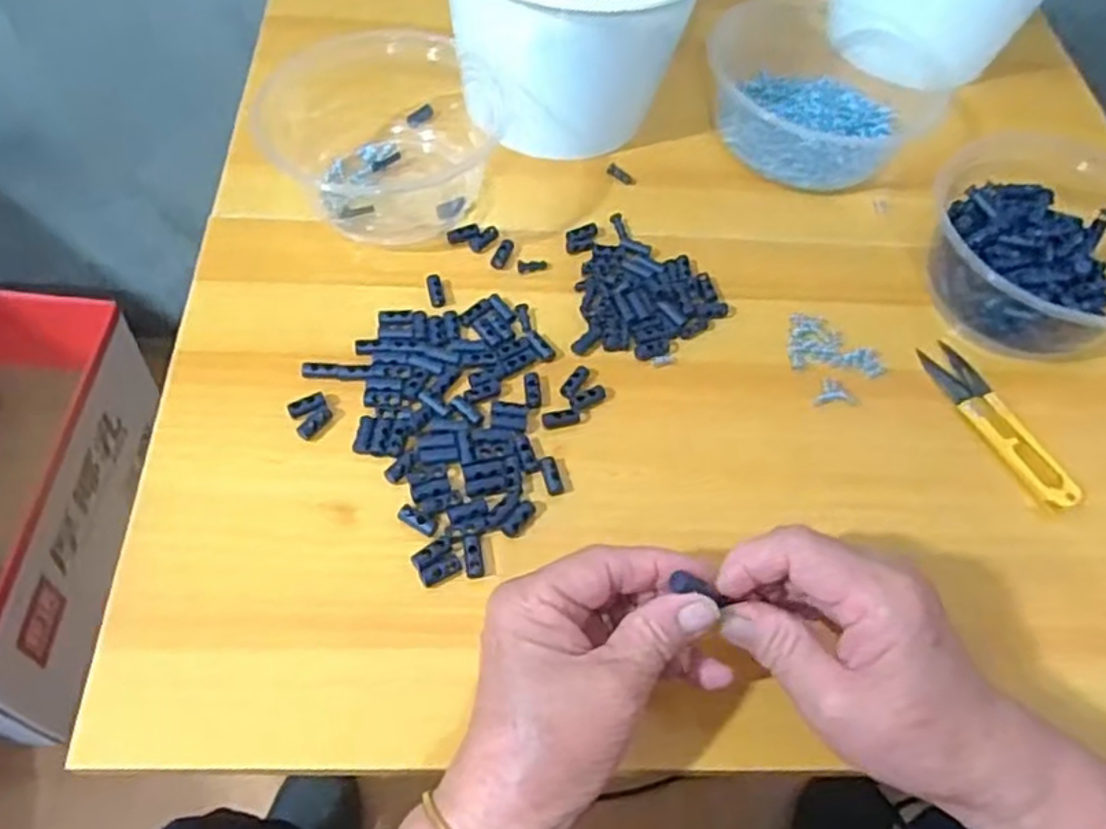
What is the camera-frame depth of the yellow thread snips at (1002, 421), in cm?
41.0
